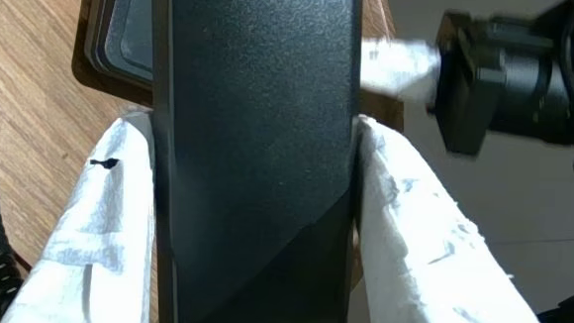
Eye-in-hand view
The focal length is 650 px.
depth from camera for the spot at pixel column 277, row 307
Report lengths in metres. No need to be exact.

0.10 metres.

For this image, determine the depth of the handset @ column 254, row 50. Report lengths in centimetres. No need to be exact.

9 centimetres.

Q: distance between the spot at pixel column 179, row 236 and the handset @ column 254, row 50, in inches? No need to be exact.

1 inch.

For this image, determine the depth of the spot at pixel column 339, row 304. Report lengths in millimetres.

99 millimetres.

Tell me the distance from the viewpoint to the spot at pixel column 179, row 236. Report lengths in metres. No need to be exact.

0.09 metres.

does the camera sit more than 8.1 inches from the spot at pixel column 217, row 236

No.

